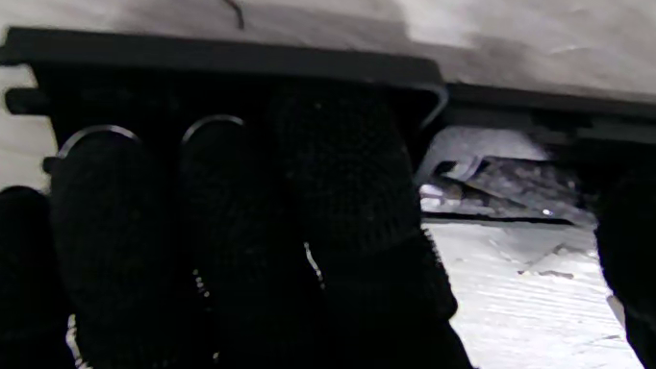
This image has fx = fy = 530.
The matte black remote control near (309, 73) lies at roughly 2.4 inches from the camera.
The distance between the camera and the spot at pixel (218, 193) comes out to 2.4 inches.
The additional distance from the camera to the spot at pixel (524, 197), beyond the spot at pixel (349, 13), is 1.0 inches.
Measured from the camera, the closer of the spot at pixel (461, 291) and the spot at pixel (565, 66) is the spot at pixel (565, 66).
